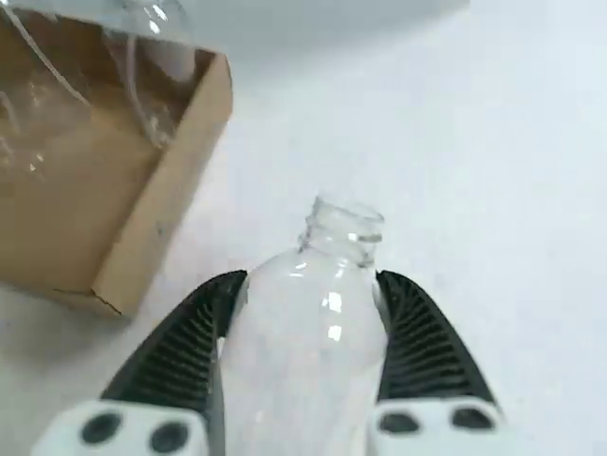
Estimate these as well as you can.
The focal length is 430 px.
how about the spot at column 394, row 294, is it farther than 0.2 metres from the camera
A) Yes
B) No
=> B) No
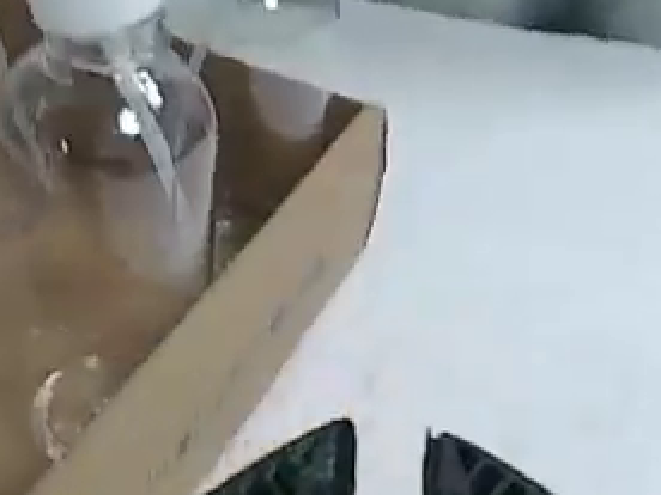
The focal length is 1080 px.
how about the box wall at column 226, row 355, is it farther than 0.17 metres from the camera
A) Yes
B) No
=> A) Yes
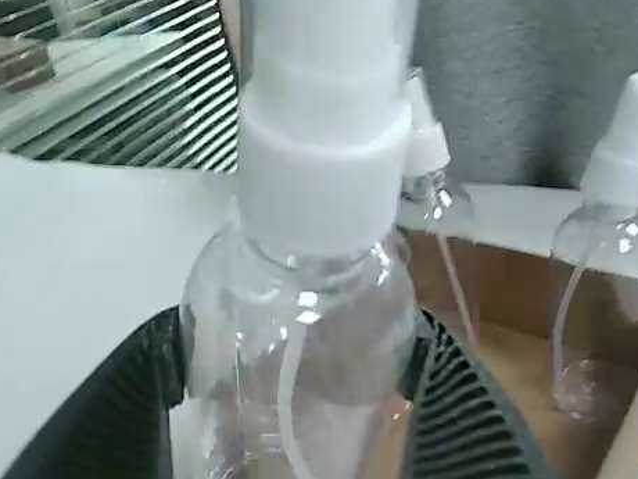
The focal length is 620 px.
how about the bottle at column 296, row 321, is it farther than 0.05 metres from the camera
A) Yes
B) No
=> A) Yes
